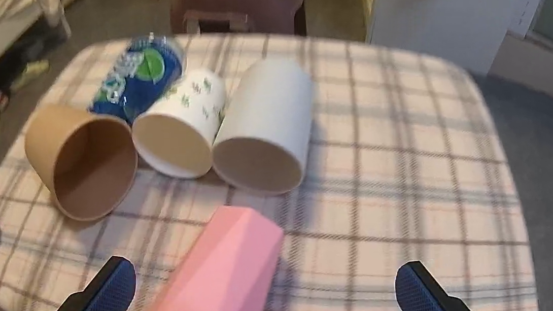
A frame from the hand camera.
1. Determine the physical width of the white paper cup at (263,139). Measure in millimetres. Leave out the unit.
66
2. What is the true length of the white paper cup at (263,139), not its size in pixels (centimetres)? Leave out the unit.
11.2
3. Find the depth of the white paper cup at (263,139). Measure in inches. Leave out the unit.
8.1
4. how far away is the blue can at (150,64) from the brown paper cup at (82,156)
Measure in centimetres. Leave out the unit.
11.8
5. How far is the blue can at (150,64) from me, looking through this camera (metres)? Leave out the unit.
0.272
